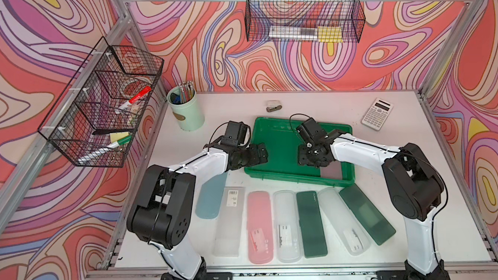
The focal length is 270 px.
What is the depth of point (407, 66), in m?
1.18
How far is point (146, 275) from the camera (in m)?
0.78
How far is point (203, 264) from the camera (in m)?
0.68
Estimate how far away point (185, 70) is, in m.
1.17
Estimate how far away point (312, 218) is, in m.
0.85
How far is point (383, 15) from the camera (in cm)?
100.1
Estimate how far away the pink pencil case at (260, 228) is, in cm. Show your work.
Edges: (260, 191), (260, 265)
Real span ≈ 22.2 cm
Apparent span = 265 - 191 = 74 px
Distance = focal length × real span / apparent span = 270 × 22.2 / 74 = 81.0 cm
